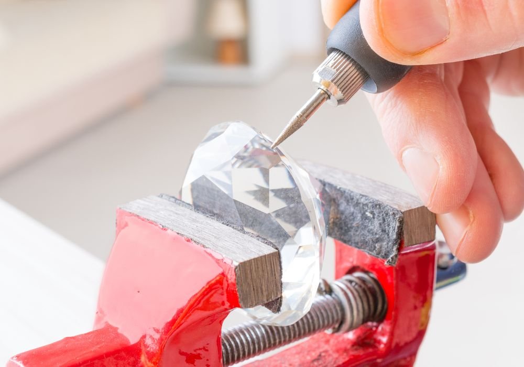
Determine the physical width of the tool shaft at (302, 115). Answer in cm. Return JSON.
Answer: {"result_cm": 0.3}
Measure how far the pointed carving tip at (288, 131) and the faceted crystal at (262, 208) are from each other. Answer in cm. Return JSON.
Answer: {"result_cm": 2.2}
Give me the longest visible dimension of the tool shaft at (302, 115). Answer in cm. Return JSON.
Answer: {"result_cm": 1.6}
